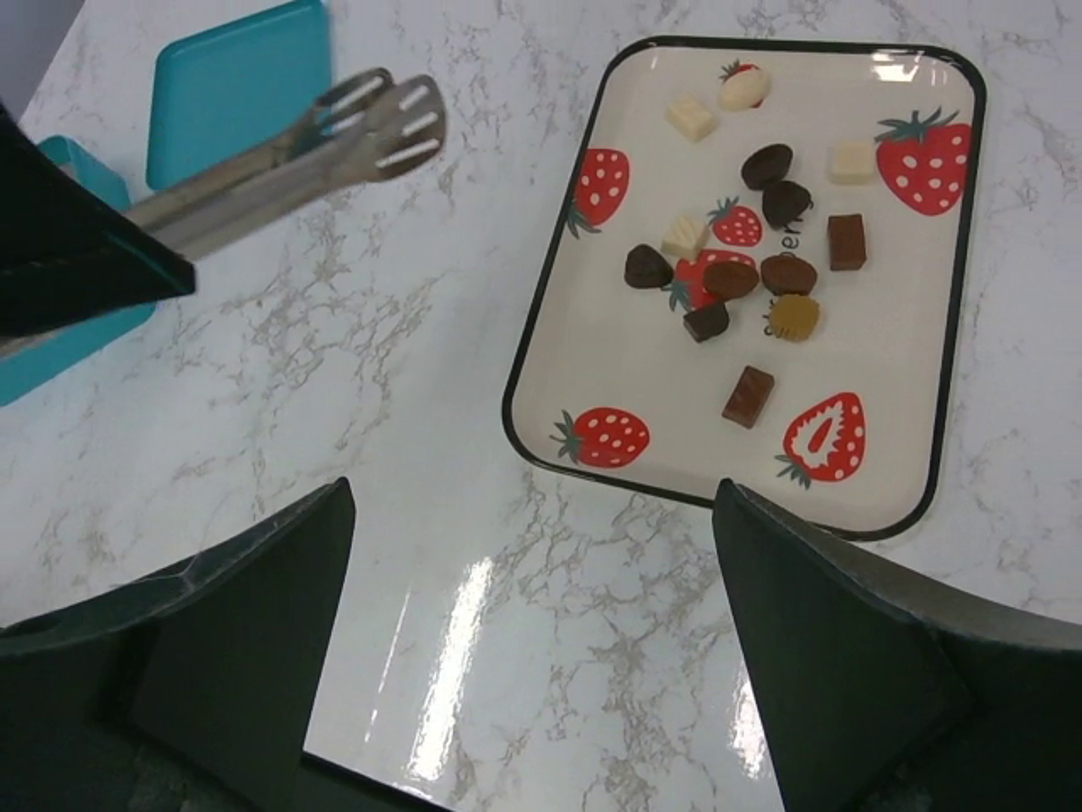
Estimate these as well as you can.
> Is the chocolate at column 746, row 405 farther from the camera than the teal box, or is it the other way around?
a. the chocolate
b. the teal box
b. the teal box
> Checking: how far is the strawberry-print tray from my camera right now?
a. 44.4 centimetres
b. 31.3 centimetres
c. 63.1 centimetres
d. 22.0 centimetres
a. 44.4 centimetres
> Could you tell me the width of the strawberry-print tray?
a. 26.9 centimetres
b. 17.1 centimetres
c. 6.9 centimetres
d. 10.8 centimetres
a. 26.9 centimetres
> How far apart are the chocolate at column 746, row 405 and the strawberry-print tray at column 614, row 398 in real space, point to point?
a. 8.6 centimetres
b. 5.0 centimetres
a. 8.6 centimetres
